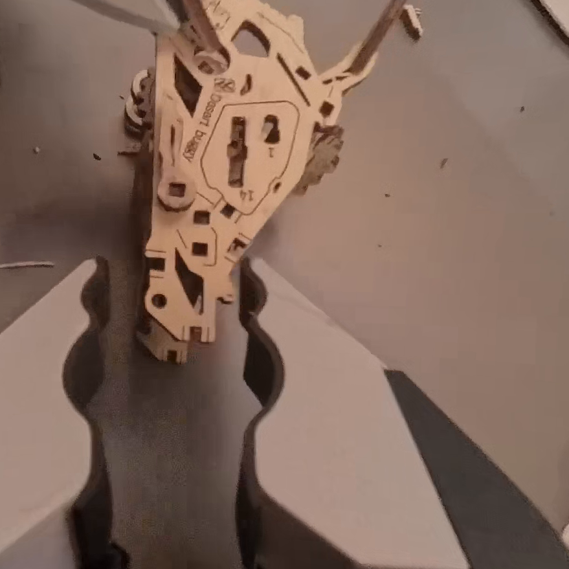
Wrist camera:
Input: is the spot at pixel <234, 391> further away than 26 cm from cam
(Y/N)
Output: N
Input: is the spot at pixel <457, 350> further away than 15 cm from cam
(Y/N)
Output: Y
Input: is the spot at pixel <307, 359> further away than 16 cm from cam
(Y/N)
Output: N
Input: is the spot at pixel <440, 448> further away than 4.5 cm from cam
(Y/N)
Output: Y
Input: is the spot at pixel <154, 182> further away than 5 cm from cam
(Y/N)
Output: Y
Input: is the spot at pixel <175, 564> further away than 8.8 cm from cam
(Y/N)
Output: Y
